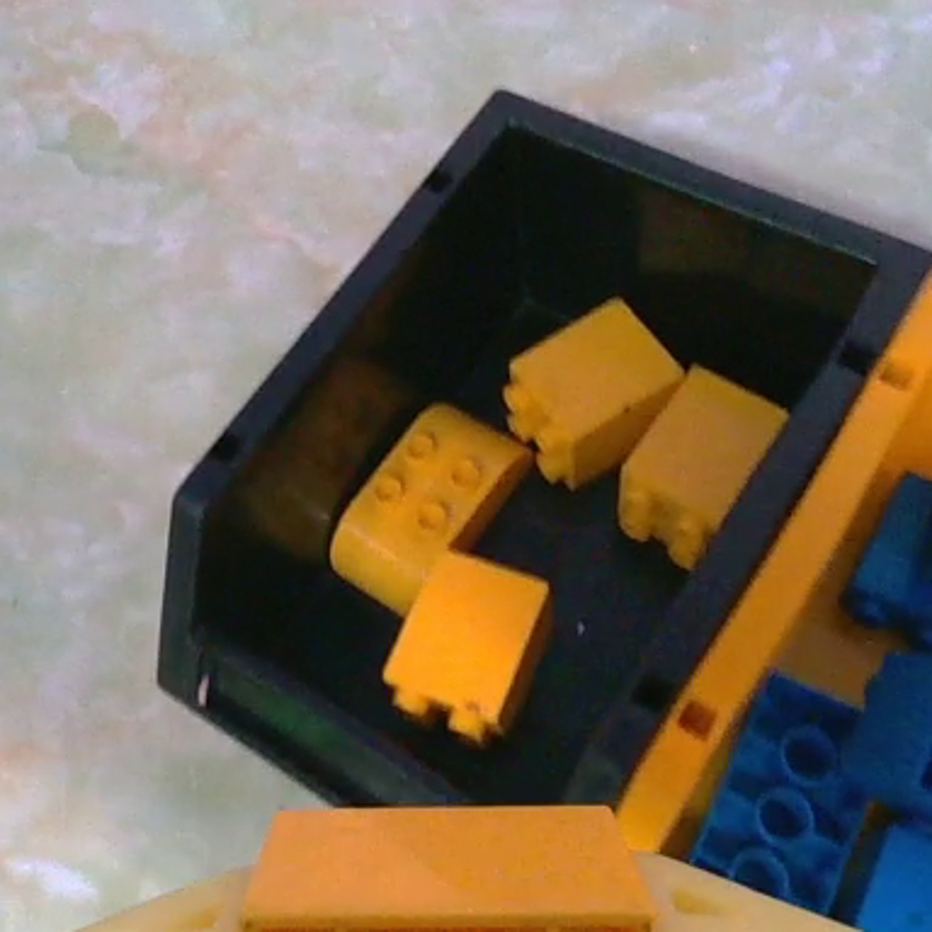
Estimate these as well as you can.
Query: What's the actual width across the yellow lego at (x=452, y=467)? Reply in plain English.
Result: Measured across, the yellow lego at (x=452, y=467) comes to 1.4 inches.
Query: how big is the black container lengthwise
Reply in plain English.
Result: The object referred to as the black container is roughly 7.1 inches long.
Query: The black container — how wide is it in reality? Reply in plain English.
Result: Side to side, the width of the black container is about 4.7 inches.
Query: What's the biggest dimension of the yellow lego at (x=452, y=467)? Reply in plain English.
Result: In real life, the yellow lego at (x=452, y=467) is about 2.4 inches long.
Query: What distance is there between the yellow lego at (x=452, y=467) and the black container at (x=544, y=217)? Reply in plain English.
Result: As the crow flies, the yellow lego at (x=452, y=467) to the black container at (x=544, y=217) is 3.0 inches.
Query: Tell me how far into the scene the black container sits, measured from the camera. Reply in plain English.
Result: In camera coordinates, the black container has a depth of 10.7 inches.
